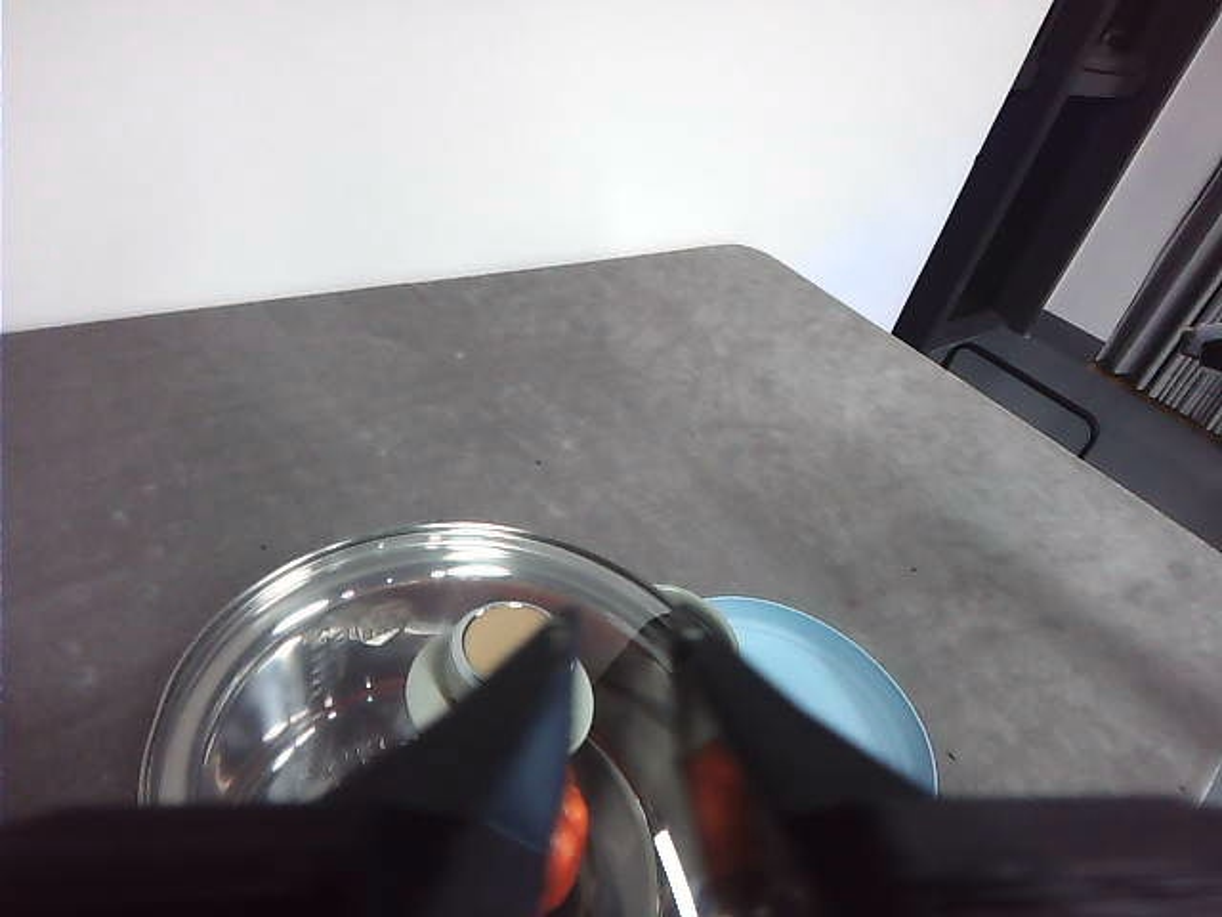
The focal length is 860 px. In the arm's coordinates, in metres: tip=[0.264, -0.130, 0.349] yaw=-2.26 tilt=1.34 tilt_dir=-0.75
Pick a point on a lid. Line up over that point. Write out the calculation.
Lid: at (344, 660)
Spot straight below the gripper: below the image
Offset right in the image ≈ -0.081 m
Offset up in the image ≈ 0.189 m
Image right, in the arm's axes = (cos(yaw), sin(yaw)) = (cos(-2.26), sin(-2.26)) = (-0.636, -0.772)
Image up, in the arm's axes = (-sin(yaw), cos(yaw)) = (0.772, -0.636)
Move = offset right × image right + offset up × image up = -0.081 × (-0.636, -0.772) + 0.189 × (0.772, -0.636) = (0.197, -0.058) m
New position = tip + move = (0.264, -0.130) + (0.197, -0.058) = (0.461, -0.188) m
Distance to move = √(0.197² + (-0.058)²) = 0.205 m
Lined up already (within 0.02 m)? 0.205 ≥ 0.02, so no
